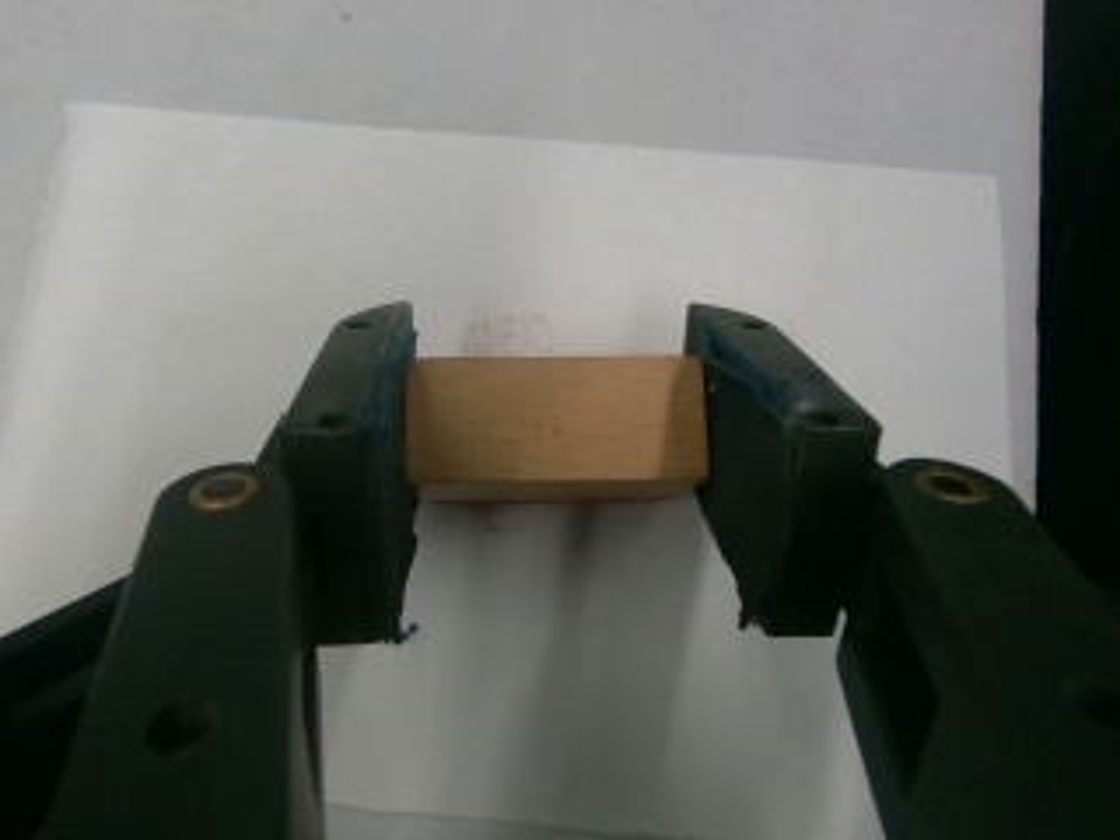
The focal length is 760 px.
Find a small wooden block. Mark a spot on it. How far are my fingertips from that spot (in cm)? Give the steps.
Where the fingertips would meet: at (545, 387), depth ~ 10.8 cm
Small wooden block: at (533, 428), depth ~ 9.4 cm
Forward = object depth - fingertip depth = 9.4 - 10.8 = -1.4 cm
Right of the fingertips ~ -0.2 cm
Down from the fingertips ~ 0.6 cm
Total distance = sqrt(forward**2 + right**2 + down**2) = sqrt((-1.4)**2 + (-0.2)**2 + 0.6**2) = 1.5 cm
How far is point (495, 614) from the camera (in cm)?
10.7
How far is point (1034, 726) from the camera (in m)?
0.05
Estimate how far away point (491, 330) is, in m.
0.12
